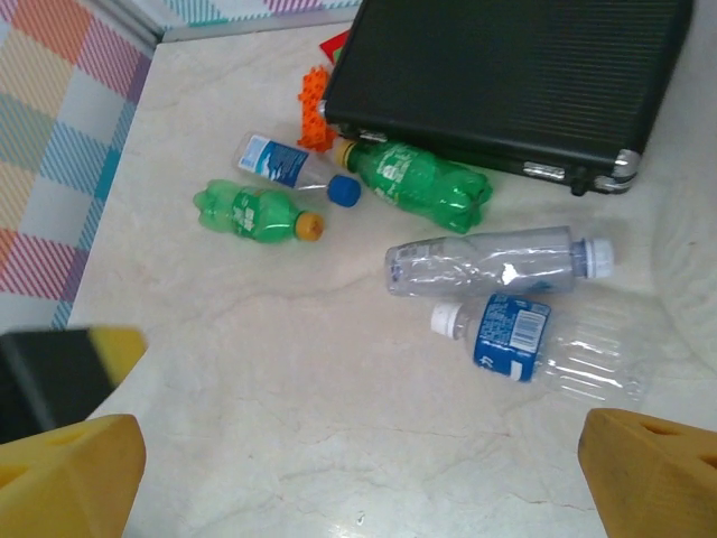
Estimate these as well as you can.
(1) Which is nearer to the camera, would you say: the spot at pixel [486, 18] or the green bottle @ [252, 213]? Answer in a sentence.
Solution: The spot at pixel [486, 18] is the nearer one.
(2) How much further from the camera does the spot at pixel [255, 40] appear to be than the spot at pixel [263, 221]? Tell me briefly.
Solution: Around 5.7 inches deeper.
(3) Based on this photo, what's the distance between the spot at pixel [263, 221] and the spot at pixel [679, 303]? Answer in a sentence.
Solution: It's about 14.3 inches.
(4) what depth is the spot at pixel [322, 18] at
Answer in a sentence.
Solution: It's about 22.8 inches away.
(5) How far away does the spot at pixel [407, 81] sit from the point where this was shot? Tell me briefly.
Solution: Depth: 16.2 inches.
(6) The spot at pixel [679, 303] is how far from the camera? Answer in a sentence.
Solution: It's 11.3 inches away.
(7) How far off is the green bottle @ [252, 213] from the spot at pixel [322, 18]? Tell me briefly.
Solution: Roughly 11.9 inches.
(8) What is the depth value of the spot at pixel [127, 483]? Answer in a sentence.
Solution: It's 3.4 inches away.
